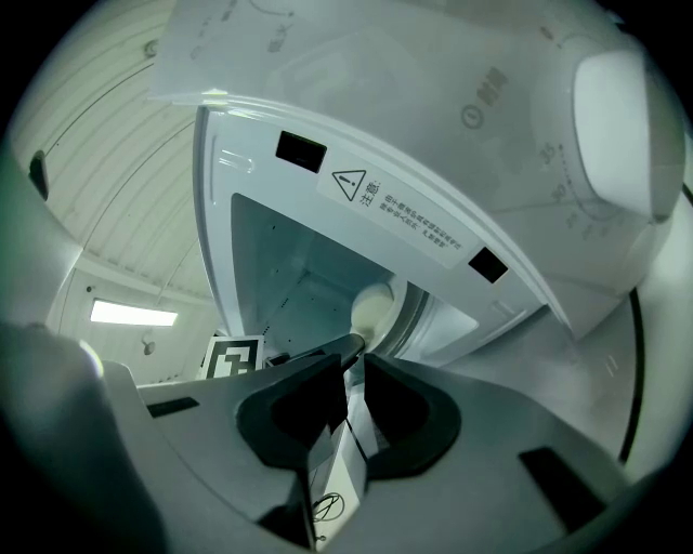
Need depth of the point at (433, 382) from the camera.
6cm
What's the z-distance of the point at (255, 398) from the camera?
5cm
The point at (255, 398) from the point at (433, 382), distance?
7cm
